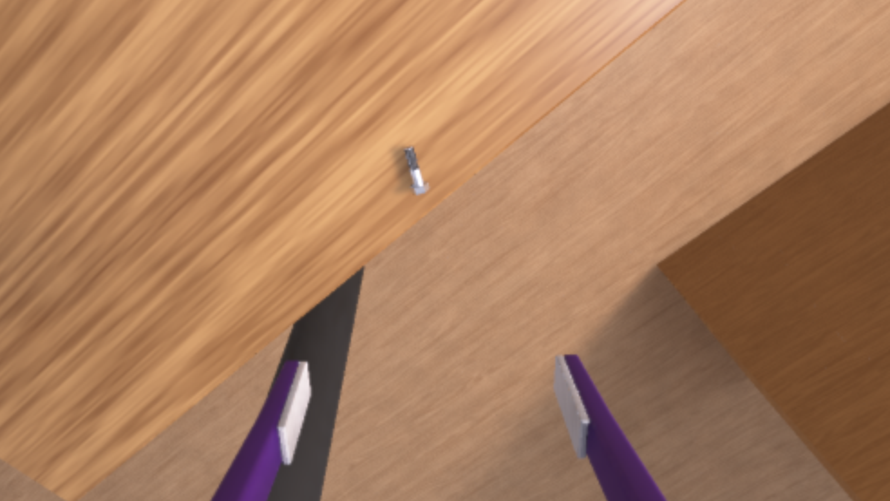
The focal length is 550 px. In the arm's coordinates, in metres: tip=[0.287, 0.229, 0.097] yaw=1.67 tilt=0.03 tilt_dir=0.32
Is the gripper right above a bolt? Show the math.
Bolt: at (415, 172)
Going straight down, the gripper lands at: (424, 190)
Gap right in the picture: about -0.005 m
Gap up in the picture: about 0.010 m
Picture right, in the arm's axes = (cos(yaw), sin(yaw)) = (cos(1.67), sin(1.67)) = (-0.099, 0.995)
Picture up, in the arm's axes = (-sin(yaw), cos(yaw)) = (-0.995, -0.099)
Move = gap right * picture right + gap up * picture up = -0.005 * (-0.099, 0.995) + 0.010 * (-0.995, -0.099) = (-0.009, -0.006) m
Target = tip + move = (0.287, 0.229) + (-0.009, -0.006) = (0.278, 0.223) m
Distance to move = sqrt((-0.009)^2 + (-0.006)^2) = 0.011 m
Lined up (within 0.02 m)? 0.011 < 0.02, so yes
